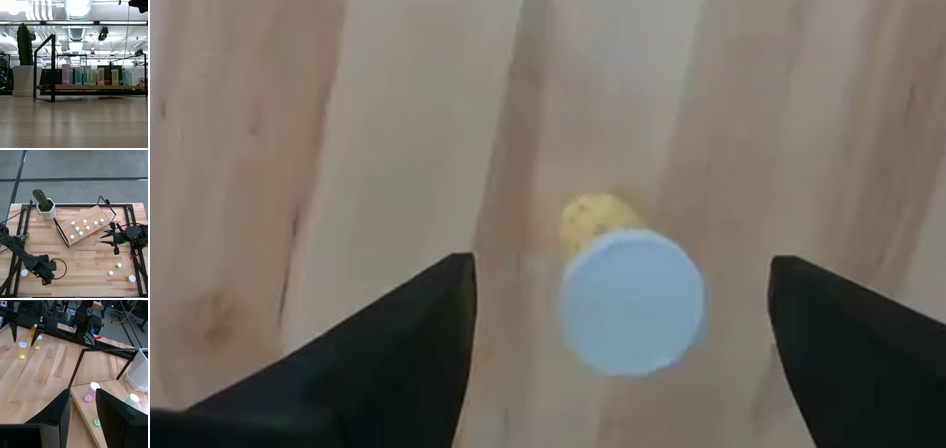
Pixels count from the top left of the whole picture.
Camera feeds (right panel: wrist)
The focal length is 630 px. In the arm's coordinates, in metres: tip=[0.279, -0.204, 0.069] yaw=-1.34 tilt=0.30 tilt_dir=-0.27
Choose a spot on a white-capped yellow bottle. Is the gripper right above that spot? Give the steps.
White-capped yellow bottle: pixel (633, 298)
Going straight down, the gripper lands at: (620, 274)
Gap right in the image ≈ 0.003 m
Gap up in the image ≈ -0.005 m
Image right, in the arm's axes = (cos(yaw), sin(yaw)) = (cos(-1.34), sin(-1.34)) = (0.229, -0.973)
Image up, in the arm's axes = (-sin(yaw), cos(yaw)) = (0.973, 0.229)
Move = gap right × image right + gap up × image up = 0.003 × (0.229, -0.973) + (-0.005) × (0.973, 0.229) = (-0.004, -0.004) m
New position = tip + move = (0.279, -0.204) + (-0.004, -0.004) = (0.275, -0.208) m
Distance to move = √((-0.004)² + (-0.004)²) = 0.006 m
Lined up (within 0.02 m)? 0.006 < 0.02, so yes
